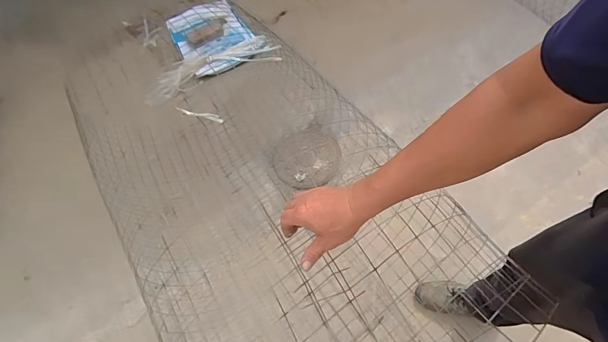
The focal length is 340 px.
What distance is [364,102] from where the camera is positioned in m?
1.664

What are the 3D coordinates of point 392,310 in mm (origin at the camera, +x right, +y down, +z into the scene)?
(290, 457, 1101)

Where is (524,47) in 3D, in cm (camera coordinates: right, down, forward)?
(130.2, -72.9, 198.0)

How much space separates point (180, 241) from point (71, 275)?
21.29 inches

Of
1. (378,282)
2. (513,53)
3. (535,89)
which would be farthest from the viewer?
(513,53)

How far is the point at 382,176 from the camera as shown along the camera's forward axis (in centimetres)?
41.9

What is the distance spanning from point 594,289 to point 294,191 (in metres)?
1.083

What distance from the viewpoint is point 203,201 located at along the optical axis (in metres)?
1.390

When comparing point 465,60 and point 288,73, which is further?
point 465,60

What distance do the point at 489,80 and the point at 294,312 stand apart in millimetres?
1027

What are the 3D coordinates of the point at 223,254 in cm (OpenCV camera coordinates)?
(-29.6, 30.8, 123.3)

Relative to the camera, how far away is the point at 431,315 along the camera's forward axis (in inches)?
41.64

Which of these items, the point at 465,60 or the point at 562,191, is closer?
the point at 562,191

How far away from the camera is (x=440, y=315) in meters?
1.059

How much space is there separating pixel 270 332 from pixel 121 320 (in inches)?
22.51

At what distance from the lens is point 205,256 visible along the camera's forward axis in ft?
3.941

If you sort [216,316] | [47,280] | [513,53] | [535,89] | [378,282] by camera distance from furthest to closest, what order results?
[513,53] > [47,280] > [378,282] > [216,316] > [535,89]

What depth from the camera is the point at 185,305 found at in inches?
37.73

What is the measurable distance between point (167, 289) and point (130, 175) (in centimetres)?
55.3

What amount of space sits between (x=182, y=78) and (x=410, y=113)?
1.182m

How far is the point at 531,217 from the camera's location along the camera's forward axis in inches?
47.74

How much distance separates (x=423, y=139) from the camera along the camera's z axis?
1.277ft
